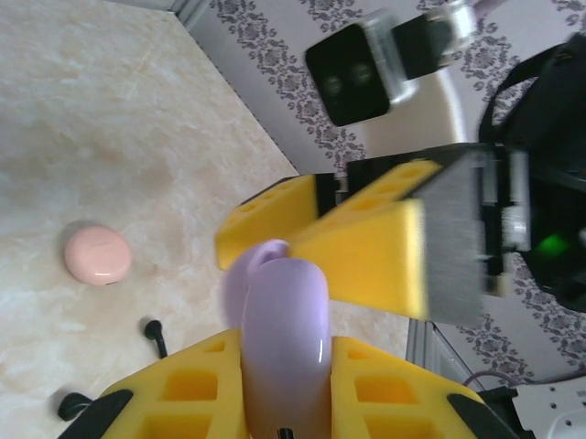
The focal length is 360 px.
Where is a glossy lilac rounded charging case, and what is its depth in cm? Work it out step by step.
Position in the image: (286, 330)
Edge pixels: (240, 343), (331, 337)
Apparent size = √((331 − 240)² + (343 − 337)²) = 91 px
Actual size ≈ 1.9 cm
Depth = focal length × actual size ÷ apparent size = 360 × 1.9 ÷ 91 = 7.5 cm
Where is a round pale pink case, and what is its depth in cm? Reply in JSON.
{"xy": [97, 255], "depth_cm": 27.6}
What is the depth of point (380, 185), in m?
0.123
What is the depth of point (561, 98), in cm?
16.9
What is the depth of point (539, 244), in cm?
22.2
